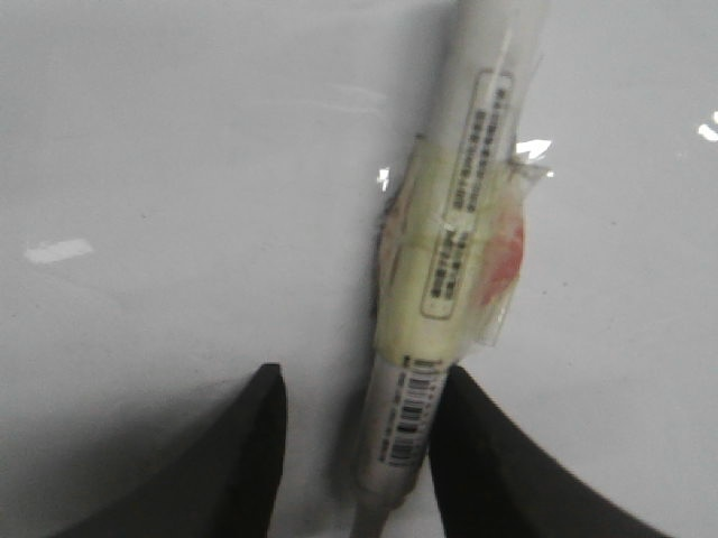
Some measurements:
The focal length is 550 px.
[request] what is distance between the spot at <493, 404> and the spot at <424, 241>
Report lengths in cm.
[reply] Around 3.1 cm.
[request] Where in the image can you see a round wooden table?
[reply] Round wooden table not visible.
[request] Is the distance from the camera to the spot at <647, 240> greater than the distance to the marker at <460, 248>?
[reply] Yep.
